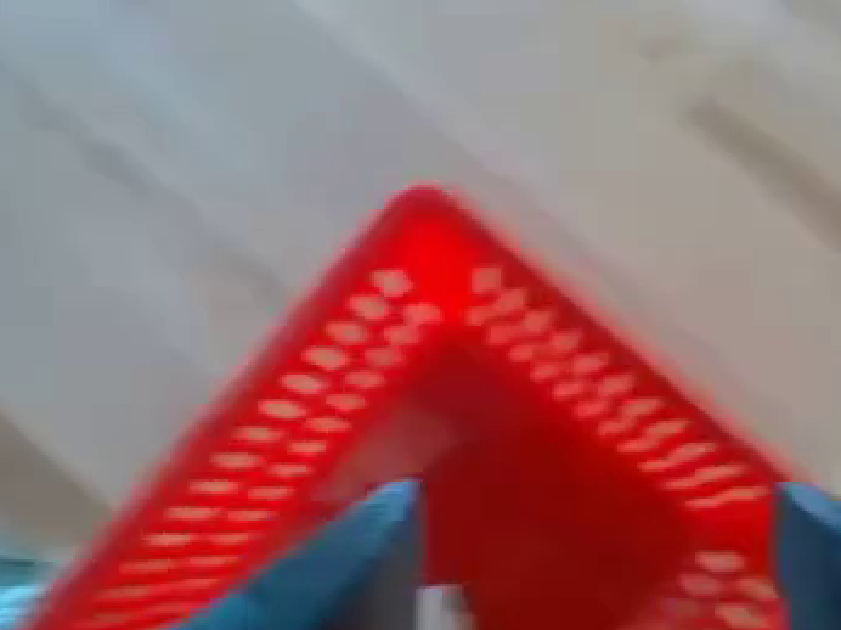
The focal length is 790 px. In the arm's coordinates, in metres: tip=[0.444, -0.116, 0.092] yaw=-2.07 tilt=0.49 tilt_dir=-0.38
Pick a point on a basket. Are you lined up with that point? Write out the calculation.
Basket: pixel (545, 424)
Where the gripper would land: (592, 496)
Error right in the picture ≈ -0.011 m
Error up in the picture ≈ 0.019 m
Picture right, in the arm's axes = (cos(yaw), sin(yaw)) = (cos(-2.07), sin(-2.07)) = (-0.479, -0.878)
Picture up, in the arm's axes = (-sin(yaw), cos(yaw)) = (0.878, -0.479)
Move = error right * picture right + error up * picture up = -0.011 * (-0.479, -0.878) + 0.019 * (0.878, -0.479) = (0.022, 0.001) m
Target = tip + move = (0.444, -0.116) + (0.022, 0.001) = (0.466, -0.115) m
Distance to move = sqrt(0.022^2 + 0.001^2) = 0.022 m
Lined up (within 0.02 m)? 0.022 >= 0.02, so no
